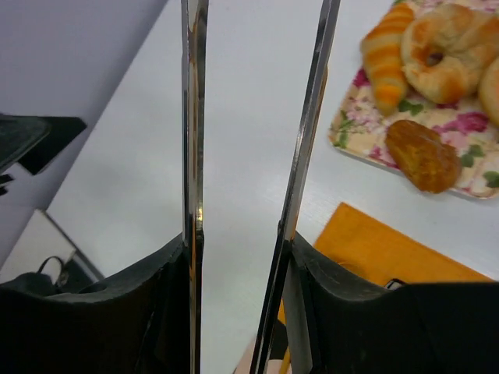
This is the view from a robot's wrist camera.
1. Quick one: is the brown oblong pastry under 8 cm wide? Write 1 for yes and 0 for no.
1
2. Roughly how long would you say the brown oblong pastry is?
10.1 cm.
